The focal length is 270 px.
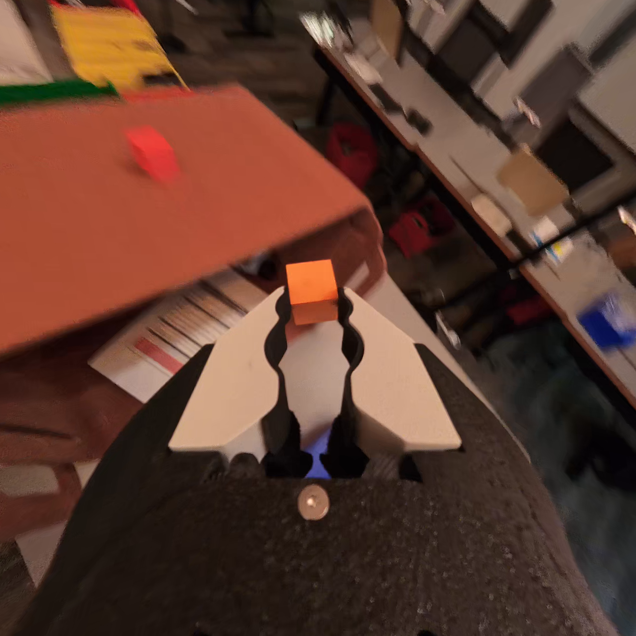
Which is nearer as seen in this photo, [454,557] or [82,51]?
[454,557]

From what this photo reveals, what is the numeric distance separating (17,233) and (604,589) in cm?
293.8

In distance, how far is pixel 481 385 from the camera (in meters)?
1.91

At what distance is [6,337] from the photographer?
15.1cm

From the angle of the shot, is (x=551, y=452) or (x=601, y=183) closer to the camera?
(x=551, y=452)

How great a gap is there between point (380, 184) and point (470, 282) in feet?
3.88

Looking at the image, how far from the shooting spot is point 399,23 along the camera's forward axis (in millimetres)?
1434

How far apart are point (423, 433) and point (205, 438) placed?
53mm

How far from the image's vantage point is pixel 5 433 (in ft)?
0.68

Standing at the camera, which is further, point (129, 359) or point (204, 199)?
point (129, 359)

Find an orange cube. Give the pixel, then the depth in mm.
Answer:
(311, 291), 139 mm

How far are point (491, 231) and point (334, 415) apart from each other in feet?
4.68

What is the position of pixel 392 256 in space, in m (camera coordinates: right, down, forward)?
(0.591, -0.493, 2.129)

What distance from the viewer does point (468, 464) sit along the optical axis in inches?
2.33

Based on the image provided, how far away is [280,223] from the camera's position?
0.26 meters

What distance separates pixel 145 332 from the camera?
0.46 metres

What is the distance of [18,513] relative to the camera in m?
0.21

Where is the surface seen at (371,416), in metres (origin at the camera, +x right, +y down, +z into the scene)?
(0.014, 0.025, 0.069)
